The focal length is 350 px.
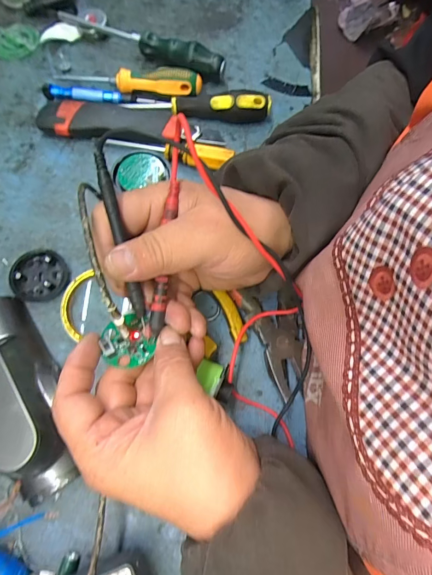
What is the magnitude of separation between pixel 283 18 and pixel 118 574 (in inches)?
22.74

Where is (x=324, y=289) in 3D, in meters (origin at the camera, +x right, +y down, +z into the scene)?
(0.066, 0.001, 0.214)

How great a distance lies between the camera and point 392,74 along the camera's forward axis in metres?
0.302

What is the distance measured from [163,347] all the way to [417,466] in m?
0.149

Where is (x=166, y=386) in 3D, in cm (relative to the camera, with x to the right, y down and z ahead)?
(-2.8, 5.6, 20.0)

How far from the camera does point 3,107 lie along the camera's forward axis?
0.378m

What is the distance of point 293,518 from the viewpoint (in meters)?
0.174

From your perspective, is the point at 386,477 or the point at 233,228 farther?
the point at 233,228

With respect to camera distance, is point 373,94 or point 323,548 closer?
point 323,548

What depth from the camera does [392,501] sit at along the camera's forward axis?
15.2 cm

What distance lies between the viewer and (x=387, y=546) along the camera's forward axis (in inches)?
6.11

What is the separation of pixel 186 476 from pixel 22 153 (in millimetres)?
344

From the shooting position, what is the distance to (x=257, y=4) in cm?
44.9

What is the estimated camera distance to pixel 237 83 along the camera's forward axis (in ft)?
1.329

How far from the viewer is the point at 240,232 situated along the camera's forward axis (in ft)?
0.699

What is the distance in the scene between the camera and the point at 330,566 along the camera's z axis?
17.7cm

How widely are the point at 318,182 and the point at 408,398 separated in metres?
0.145

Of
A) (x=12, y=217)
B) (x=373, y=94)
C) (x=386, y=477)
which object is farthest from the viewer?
(x=12, y=217)

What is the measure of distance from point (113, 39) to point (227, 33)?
0.135 meters

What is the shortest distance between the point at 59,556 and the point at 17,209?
292mm

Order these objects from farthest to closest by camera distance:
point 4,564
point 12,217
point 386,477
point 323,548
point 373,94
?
point 12,217, point 373,94, point 4,564, point 323,548, point 386,477

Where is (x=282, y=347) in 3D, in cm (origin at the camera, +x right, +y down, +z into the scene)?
(5.4, 4.9, 28.7)

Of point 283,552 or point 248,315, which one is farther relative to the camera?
point 248,315
